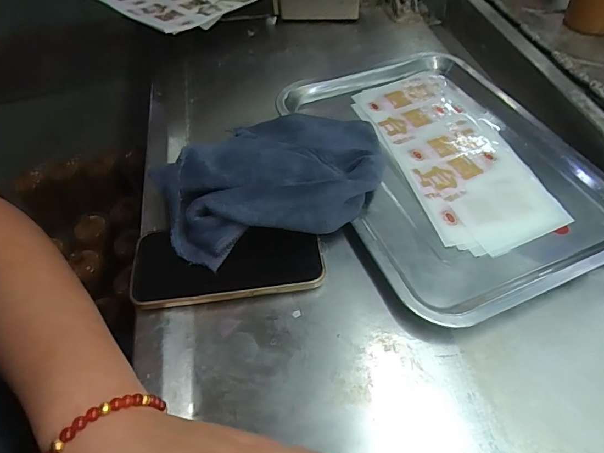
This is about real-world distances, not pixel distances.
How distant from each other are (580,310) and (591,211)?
0.113 m

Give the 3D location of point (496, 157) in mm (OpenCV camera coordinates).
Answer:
(215, -76, 444)

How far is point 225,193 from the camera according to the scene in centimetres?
34.2

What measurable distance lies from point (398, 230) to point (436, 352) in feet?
0.391

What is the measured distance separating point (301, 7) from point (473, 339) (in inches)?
21.68

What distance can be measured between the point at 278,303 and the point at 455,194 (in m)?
0.212

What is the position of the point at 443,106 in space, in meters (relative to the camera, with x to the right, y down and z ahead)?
(0.175, -0.148, 0.496)

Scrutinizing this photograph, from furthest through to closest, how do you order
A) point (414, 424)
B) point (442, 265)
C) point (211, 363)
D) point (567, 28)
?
point (567, 28) → point (442, 265) → point (211, 363) → point (414, 424)

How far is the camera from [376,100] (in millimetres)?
509

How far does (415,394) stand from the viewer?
292 mm

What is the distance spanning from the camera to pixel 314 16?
65.4 cm

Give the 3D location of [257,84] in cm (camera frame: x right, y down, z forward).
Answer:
(-6.3, -20.3, 58.8)

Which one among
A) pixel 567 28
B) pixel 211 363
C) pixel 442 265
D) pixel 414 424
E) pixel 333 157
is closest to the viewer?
pixel 414 424

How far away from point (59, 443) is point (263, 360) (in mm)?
144

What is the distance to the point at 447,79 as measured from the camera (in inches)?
21.36

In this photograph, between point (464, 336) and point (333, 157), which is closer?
point (464, 336)

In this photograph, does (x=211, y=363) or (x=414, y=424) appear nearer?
(x=414, y=424)

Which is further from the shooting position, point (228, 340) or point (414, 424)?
point (228, 340)

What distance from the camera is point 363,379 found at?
0.983 ft

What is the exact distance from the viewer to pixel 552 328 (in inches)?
12.63

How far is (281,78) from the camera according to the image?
23.57 inches

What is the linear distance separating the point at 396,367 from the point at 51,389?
22.0cm

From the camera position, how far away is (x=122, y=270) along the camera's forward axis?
0.956 meters
